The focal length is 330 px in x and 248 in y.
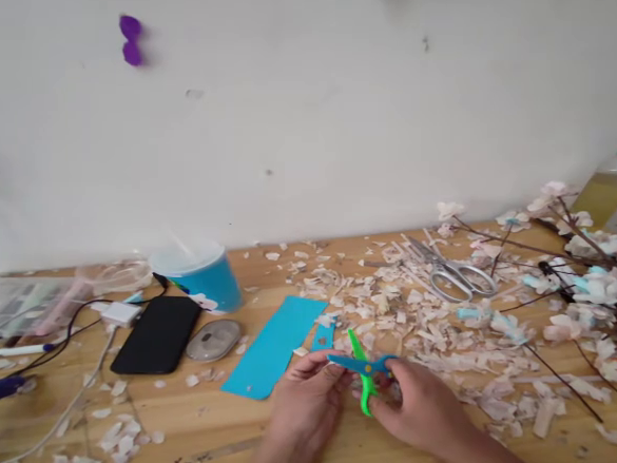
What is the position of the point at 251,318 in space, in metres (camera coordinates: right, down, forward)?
(-0.088, 0.181, 0.521)

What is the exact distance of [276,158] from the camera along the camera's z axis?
575mm

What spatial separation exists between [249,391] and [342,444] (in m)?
0.143

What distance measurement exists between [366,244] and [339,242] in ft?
0.184

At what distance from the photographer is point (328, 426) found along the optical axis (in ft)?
1.041

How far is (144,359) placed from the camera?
0.459 meters

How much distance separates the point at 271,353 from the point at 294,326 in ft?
0.202

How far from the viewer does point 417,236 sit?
660mm

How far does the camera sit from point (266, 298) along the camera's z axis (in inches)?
21.94

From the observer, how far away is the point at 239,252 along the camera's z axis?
689 millimetres

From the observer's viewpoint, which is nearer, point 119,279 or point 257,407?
point 257,407

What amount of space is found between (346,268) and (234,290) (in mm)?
199

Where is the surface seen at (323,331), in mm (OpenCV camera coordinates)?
(22, 195, 471)

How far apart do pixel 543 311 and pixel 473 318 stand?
11.0 cm

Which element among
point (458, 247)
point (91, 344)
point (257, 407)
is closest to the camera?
point (257, 407)

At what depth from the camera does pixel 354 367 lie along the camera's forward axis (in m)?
0.330

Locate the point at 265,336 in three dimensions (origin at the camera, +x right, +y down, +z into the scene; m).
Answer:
(-0.064, 0.206, 0.480)

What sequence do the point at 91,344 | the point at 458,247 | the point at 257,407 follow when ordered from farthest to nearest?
the point at 458,247 → the point at 91,344 → the point at 257,407

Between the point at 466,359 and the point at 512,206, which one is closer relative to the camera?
the point at 466,359

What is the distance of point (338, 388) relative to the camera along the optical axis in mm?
353

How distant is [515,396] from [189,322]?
0.461 metres

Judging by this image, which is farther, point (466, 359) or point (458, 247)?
point (458, 247)

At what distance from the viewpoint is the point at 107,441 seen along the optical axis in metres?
0.372
